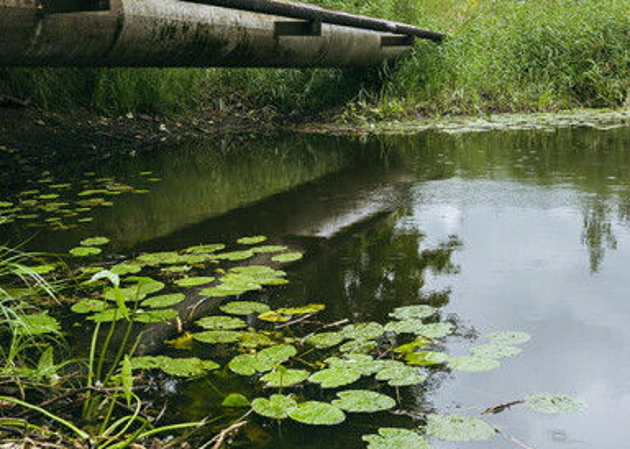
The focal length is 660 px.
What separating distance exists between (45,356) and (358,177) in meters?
3.17

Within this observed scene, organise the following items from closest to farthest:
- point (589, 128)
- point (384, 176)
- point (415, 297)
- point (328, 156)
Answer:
point (415, 297) → point (384, 176) → point (328, 156) → point (589, 128)

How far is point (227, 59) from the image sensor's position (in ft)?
16.9

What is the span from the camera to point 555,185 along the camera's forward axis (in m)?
4.10

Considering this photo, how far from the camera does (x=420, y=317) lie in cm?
210

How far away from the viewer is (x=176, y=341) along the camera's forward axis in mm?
2009

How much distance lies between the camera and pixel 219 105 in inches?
351

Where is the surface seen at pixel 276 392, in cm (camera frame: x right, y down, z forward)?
(-10, 42, 167)

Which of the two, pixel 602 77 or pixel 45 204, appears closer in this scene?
pixel 45 204

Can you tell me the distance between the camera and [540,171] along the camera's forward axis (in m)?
4.62

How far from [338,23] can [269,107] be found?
10.1ft

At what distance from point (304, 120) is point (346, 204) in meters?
5.00

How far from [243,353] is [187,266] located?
2.99 ft

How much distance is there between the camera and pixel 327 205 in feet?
12.5

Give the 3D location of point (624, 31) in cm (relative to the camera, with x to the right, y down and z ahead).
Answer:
(441, -275, 922)

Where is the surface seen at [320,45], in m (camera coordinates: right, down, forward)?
(0.06, -1.68, 6.17)

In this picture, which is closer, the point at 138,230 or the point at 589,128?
the point at 138,230

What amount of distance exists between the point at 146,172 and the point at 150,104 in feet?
11.1

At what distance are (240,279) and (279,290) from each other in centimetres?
18

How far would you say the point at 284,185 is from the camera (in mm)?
4459

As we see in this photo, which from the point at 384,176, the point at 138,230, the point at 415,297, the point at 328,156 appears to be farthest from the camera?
the point at 328,156

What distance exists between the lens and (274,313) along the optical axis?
2174mm

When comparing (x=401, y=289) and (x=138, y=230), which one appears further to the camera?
(x=138, y=230)
